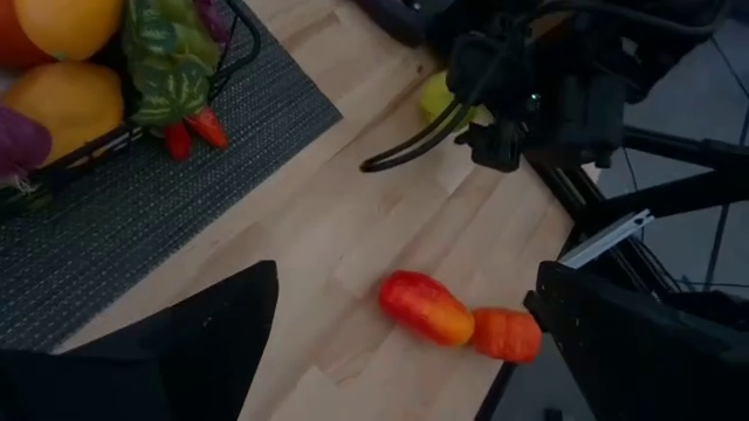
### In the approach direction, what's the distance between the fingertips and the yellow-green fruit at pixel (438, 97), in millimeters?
415

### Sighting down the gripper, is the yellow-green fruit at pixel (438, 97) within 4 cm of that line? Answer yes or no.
No

